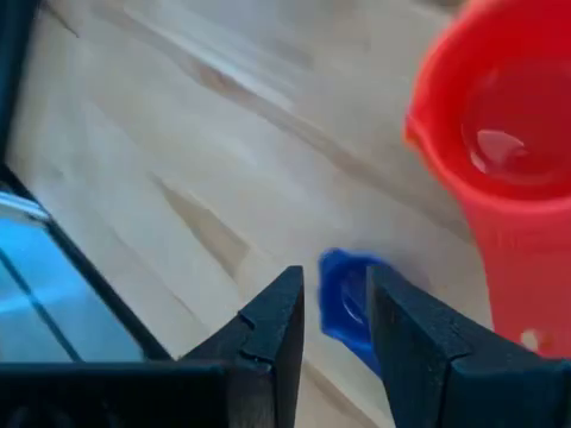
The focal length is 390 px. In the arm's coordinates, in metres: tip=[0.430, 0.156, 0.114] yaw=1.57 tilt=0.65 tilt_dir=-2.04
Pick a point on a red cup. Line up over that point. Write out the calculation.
Red cup: at (539, 113)
Spot straight below the gripper: (447, 235)
Offset right in the image ≈ 0.041 m
Offset up in the image ≈ 0.057 m
Image right, in the arm's axes = (cos(yaw), sin(yaw)) = (cos(1.57), sin(1.57)) = (0.001, 1.000)
Image up, in the arm's axes = (-sin(yaw), cos(yaw)) = (-1.000, 0.001)
Move = offset right × image right + offset up × image up = 0.041 × (0.001, 1.000) + 0.057 × (-1.000, 0.001) = (-0.057, 0.041) m
Target = tip + move = (0.430, 0.156) + (-0.057, 0.041) = (0.373, 0.197) m
Length of the move = √((-0.057)² + 0.041²) = 0.070 m
Lined up to begin with (within 0.02 m)? 0.070 ≥ 0.02, so no
